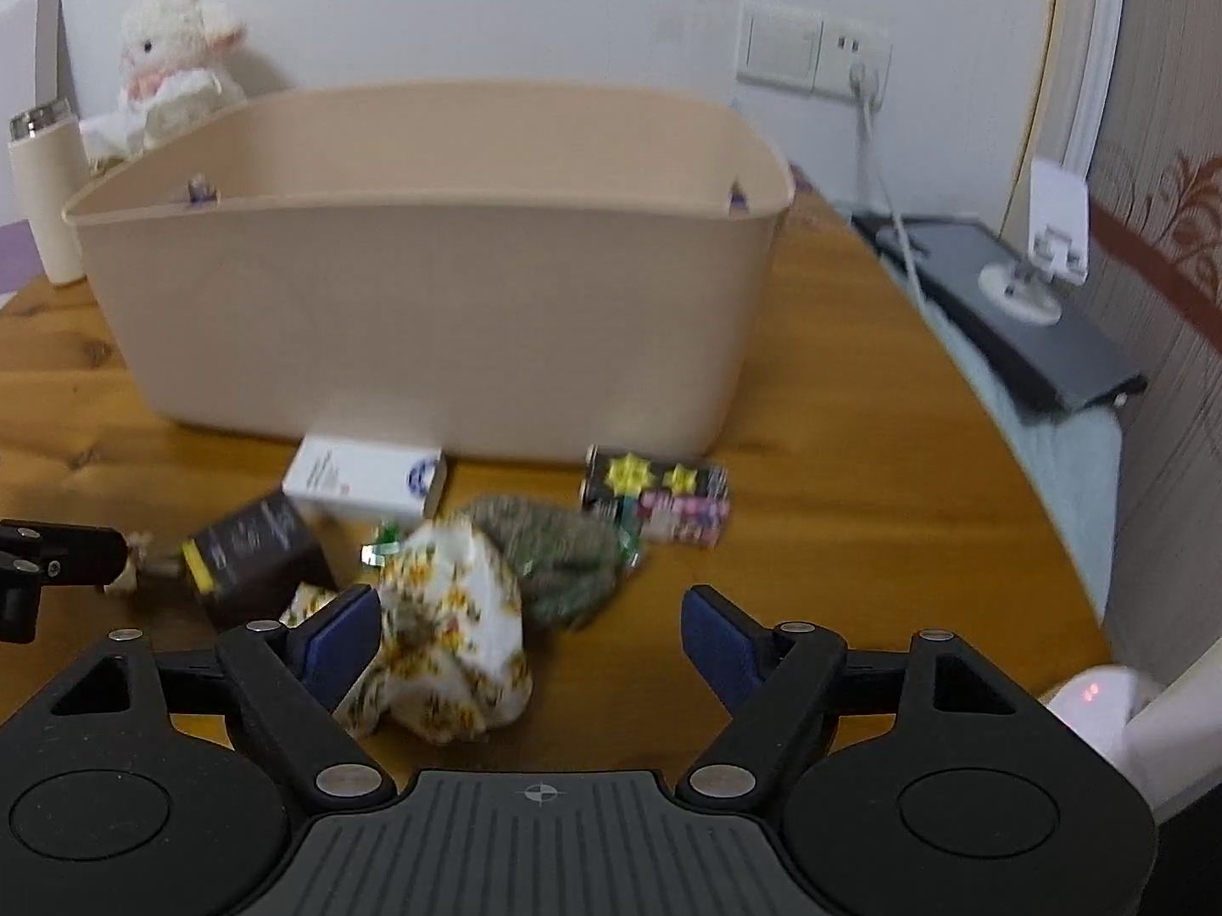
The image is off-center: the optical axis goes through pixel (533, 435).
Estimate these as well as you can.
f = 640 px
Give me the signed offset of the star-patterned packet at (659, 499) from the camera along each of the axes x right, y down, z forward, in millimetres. (42, 17, 218)
